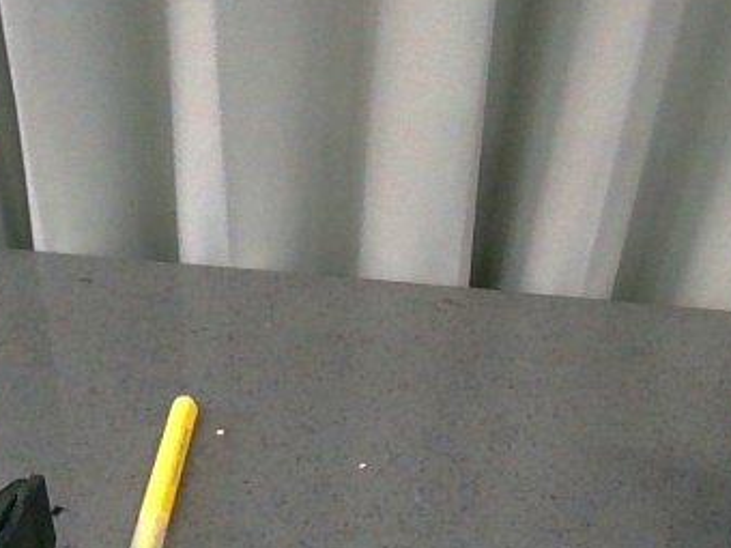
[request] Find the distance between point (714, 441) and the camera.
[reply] I'd estimate 530 mm.
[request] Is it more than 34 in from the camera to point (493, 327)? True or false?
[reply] False.
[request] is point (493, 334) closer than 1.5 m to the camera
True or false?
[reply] True.
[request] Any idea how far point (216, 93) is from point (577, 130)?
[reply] Estimated: 257 mm.
